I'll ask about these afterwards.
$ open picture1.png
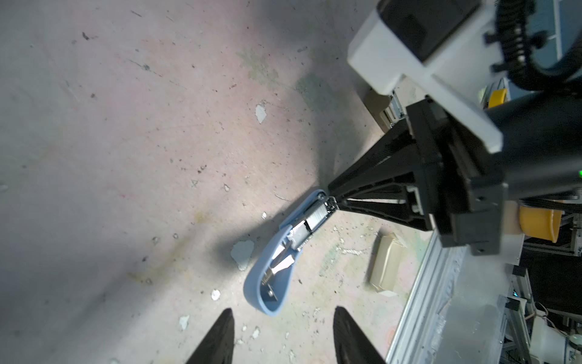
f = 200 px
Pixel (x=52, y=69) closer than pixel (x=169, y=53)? yes
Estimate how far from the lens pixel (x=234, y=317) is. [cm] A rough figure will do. 15
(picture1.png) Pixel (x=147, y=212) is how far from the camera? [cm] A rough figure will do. 12
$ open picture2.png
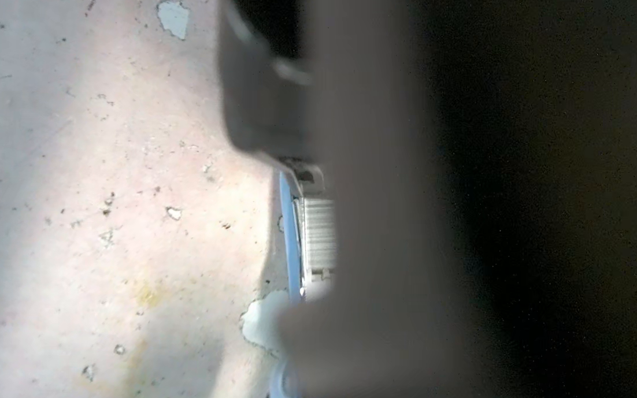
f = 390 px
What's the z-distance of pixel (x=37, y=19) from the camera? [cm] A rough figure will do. 13
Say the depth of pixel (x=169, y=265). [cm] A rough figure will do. 13
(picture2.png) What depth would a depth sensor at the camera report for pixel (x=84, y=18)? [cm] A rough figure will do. 13
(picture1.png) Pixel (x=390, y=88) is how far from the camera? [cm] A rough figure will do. 11
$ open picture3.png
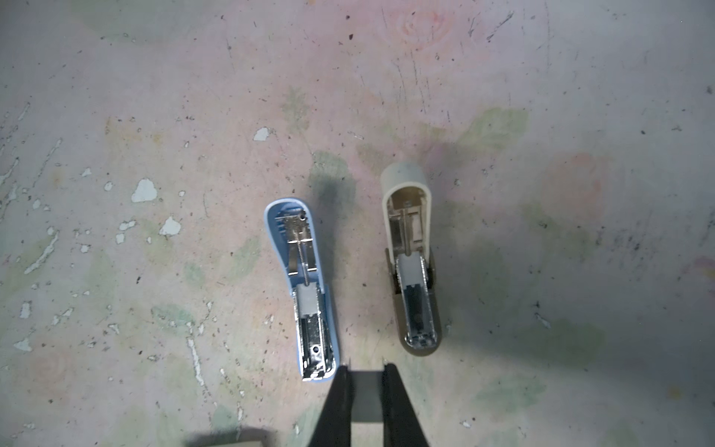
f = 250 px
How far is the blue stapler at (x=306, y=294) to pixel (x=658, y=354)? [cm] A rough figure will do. 22
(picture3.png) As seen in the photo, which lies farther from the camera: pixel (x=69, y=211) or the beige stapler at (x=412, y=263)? pixel (x=69, y=211)
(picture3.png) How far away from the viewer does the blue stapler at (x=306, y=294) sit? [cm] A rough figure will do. 16
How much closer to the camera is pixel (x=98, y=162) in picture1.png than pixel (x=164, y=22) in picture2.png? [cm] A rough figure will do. 2
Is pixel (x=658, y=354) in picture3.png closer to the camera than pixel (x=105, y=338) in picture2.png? no
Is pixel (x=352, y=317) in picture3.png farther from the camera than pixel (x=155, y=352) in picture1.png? yes
